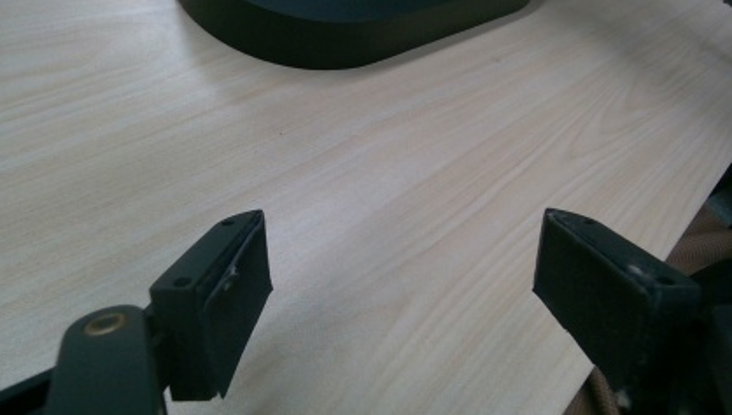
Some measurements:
[request] How far into the scene is the spot at (345, 41), counting from the camera?
[reply] approximately 193 mm
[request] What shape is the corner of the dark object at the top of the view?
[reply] rounded
[request] Work out how far the surface at (578, 372) is from the camera's viewpoint.
[reply] approximately 156 mm
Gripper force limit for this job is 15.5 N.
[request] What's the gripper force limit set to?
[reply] 15.5 N
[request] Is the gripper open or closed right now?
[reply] open
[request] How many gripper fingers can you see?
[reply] two
